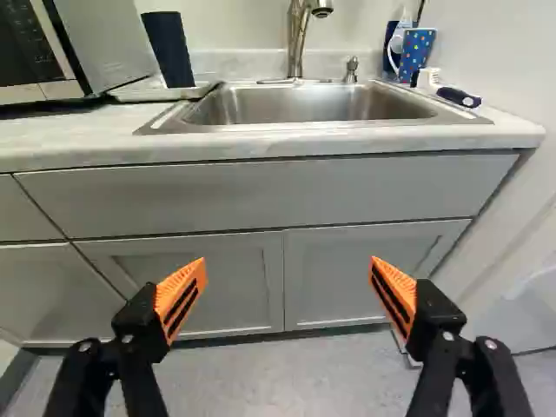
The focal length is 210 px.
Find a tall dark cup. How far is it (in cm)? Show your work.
Pixel: (168, 49)
Endpoints: (154, 53), (186, 46)
Span in the image = √((186 − 154)² + (53 − 46)²) = 33 px
Actual span ≈ 7.8 cm
Distance from the camera = focal length × actual span / span in the image = 210 × 7.8 / 33 = 49.6 cm
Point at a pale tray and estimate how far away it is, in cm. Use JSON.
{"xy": [131, 92], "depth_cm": 49.2}
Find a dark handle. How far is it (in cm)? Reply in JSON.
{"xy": [460, 95], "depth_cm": 45.3}
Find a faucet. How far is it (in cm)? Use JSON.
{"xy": [297, 39], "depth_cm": 60.3}
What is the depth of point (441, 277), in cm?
60.1
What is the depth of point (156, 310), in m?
0.117
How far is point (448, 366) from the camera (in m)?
0.090
